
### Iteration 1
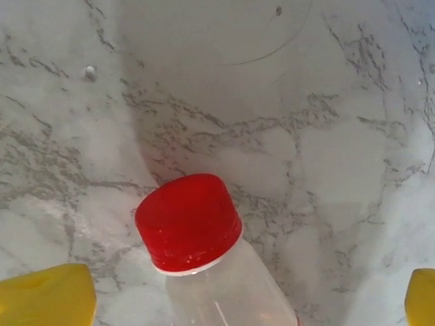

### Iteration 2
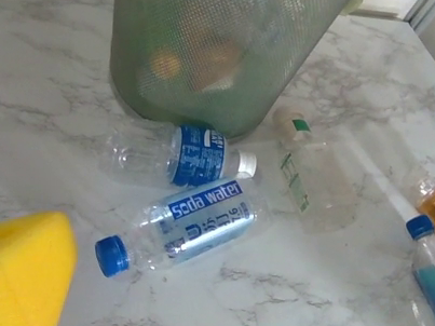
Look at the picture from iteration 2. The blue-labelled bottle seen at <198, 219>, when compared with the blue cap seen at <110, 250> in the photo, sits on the right.
